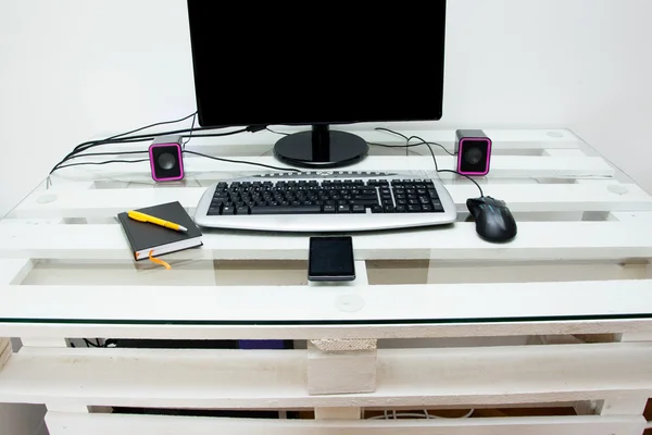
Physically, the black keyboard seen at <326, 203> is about 45 cm in length.
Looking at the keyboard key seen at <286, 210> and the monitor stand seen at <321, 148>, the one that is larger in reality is the monitor stand.
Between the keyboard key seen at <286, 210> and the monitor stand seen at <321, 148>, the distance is 29 cm.
